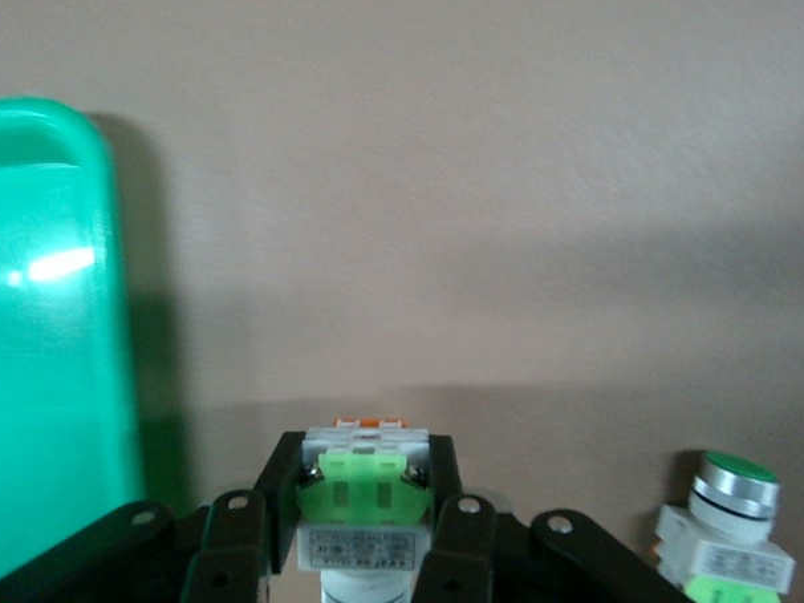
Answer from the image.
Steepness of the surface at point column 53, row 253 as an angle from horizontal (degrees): 0
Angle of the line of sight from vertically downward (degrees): 6
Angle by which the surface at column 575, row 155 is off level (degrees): 0
